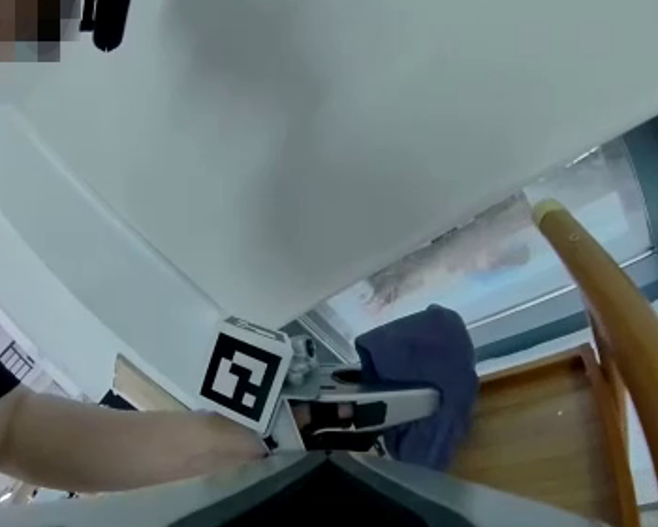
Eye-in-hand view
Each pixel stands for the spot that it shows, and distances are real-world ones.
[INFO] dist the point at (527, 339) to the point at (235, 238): 63.5 cm
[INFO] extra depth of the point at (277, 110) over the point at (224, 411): 20.3 cm
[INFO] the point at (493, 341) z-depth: 55.3 cm
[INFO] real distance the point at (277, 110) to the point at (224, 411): 37.9 cm
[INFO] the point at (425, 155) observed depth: 34.3 cm
